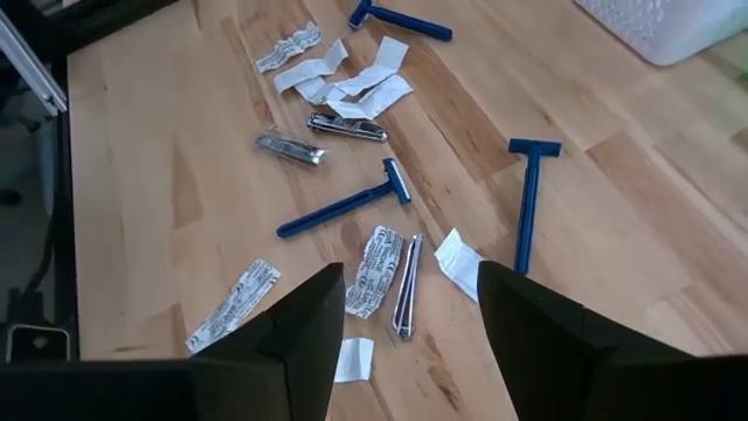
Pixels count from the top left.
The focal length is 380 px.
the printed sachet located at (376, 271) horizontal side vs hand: left
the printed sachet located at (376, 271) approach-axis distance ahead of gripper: 0.158 meters
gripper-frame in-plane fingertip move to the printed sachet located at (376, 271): left by 0.014 meters and down by 0.088 meters
